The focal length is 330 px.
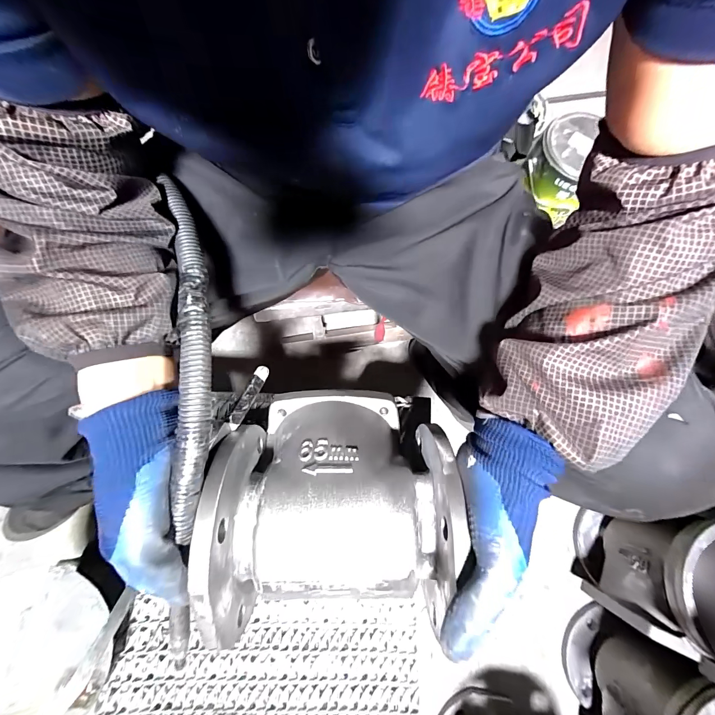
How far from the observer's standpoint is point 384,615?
408mm

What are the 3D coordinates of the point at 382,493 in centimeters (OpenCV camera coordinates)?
(2.1, 11.2, 27.2)

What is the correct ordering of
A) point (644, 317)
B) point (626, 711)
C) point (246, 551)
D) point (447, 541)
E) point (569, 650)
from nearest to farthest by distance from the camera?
1. point (644, 317)
2. point (447, 541)
3. point (246, 551)
4. point (626, 711)
5. point (569, 650)

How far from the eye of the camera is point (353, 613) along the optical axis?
40.8cm

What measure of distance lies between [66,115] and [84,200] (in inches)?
1.86

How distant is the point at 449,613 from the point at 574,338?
19.6 centimetres

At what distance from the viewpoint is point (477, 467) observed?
22.9cm

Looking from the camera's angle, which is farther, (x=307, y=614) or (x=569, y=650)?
(x=569, y=650)

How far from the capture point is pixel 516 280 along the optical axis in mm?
287

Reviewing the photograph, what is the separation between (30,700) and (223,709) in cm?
19.2

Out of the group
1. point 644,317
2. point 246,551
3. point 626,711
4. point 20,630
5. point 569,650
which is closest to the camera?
point 644,317

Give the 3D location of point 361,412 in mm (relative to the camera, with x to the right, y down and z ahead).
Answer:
(5, 61, 364)

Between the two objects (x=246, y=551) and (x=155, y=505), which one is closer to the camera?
(x=155, y=505)

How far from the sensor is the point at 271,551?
0.258 m

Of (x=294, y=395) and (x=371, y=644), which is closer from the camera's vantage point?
(x=294, y=395)

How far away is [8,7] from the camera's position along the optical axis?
0.146 m

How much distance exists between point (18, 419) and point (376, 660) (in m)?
0.450

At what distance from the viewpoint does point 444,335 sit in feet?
1.003

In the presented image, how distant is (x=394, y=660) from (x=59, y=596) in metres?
0.388

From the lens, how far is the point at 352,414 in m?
0.357

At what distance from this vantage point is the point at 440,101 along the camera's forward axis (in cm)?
16.9

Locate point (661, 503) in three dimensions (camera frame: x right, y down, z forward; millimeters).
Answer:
(211, 101, 229)

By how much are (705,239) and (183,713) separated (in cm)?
64.7
